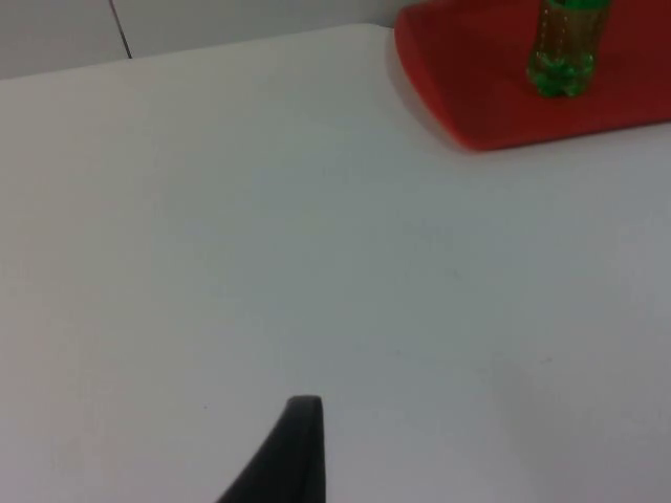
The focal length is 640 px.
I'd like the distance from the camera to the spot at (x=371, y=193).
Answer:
Approximately 57.5 cm.
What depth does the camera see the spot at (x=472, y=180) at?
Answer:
It's 58.0 cm away.
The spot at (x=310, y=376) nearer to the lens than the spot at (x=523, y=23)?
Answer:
yes
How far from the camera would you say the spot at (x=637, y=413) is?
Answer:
The depth is 43.1 cm.
